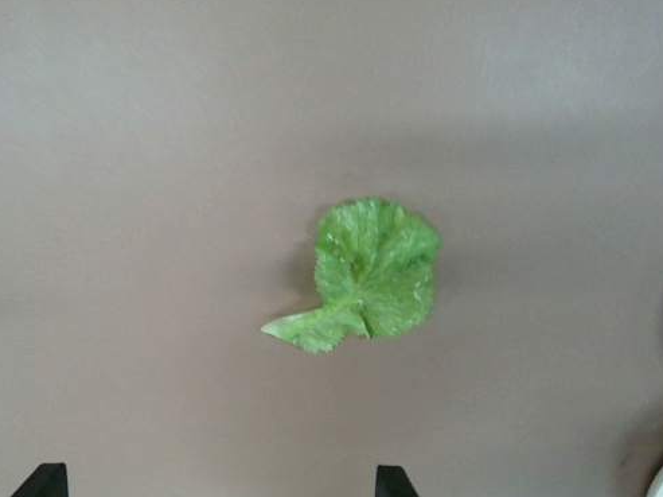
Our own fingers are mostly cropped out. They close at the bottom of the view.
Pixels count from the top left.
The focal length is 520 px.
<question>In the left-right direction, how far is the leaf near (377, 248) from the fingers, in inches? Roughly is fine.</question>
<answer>right by 5 inches</answer>
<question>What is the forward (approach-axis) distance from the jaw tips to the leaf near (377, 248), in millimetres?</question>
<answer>around 297 millimetres</answer>
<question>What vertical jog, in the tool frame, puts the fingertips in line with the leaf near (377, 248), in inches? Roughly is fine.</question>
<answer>up by 3 inches</answer>
